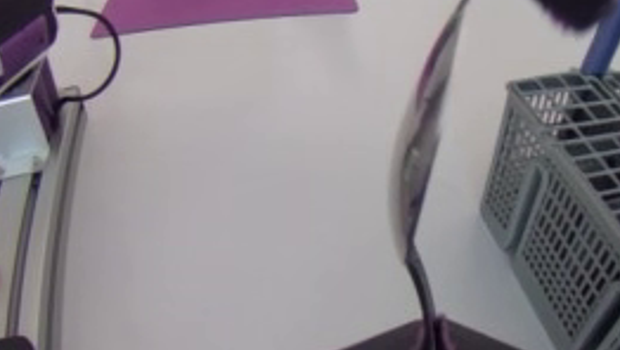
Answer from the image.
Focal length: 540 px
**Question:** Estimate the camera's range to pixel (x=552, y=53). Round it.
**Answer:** The distance between the lens and pixel (x=552, y=53) is 0.60 m.

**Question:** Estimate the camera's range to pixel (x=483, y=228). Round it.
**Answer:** The distance between the lens and pixel (x=483, y=228) is 0.40 m.

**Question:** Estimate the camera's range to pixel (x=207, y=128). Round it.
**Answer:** The distance between the lens and pixel (x=207, y=128) is 0.49 m.

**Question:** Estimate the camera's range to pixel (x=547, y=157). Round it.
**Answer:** The distance between the lens and pixel (x=547, y=157) is 0.30 m.

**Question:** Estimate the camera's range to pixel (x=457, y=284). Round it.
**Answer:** The distance between the lens and pixel (x=457, y=284) is 0.36 m.

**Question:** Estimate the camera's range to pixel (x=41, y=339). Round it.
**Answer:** The distance between the lens and pixel (x=41, y=339) is 0.30 m.

